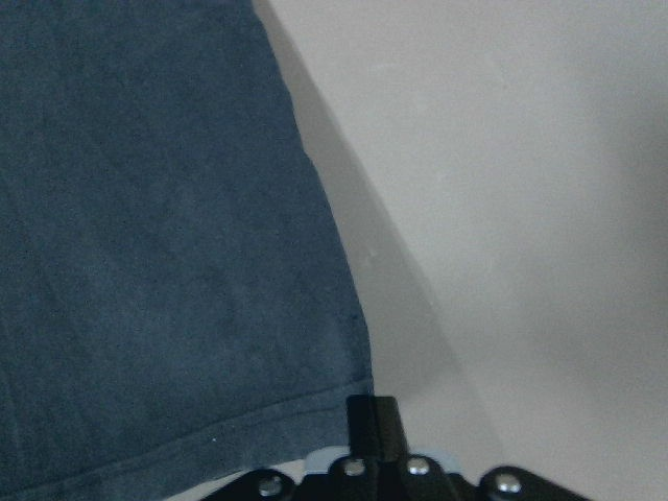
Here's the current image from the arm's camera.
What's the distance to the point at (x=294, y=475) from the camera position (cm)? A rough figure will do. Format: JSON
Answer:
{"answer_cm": 19}
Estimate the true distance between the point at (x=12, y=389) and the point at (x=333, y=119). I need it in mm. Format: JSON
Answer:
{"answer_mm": 175}
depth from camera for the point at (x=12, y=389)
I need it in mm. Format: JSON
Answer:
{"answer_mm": 196}
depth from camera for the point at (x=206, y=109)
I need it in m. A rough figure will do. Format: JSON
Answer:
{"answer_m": 0.21}
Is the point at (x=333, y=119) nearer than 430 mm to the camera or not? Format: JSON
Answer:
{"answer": true}
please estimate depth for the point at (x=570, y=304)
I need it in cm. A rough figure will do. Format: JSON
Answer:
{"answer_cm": 21}
